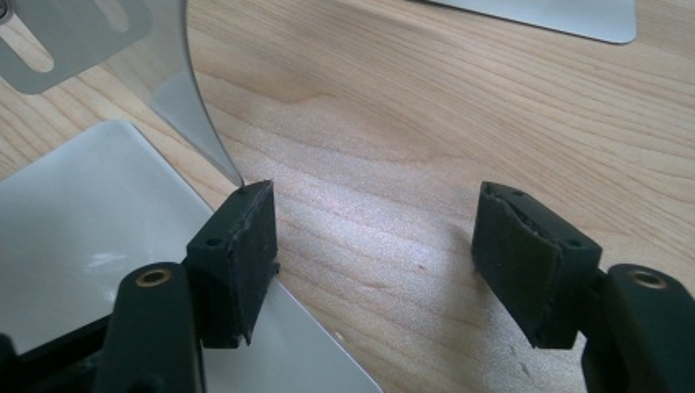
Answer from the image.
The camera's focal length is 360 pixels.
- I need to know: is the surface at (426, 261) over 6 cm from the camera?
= yes
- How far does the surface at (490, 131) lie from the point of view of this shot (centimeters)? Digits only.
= 13.0
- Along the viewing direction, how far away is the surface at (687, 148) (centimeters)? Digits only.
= 12.7
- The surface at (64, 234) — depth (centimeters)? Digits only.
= 10.9
